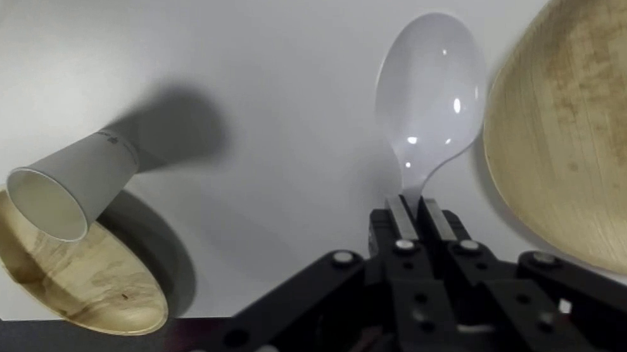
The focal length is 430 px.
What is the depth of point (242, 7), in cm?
31.5
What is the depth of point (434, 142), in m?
0.17
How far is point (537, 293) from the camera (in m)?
0.10
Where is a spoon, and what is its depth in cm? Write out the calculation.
Position in the image: (431, 83)
Endpoints: (375, 110), (483, 110)
Size in pixels = 483 - 375 = 108 px
Real size ~ 4.1 cm
Distance from the camera = focal length * real size / size in pixels = 430 * 4.1 / 108 = 16.3 cm
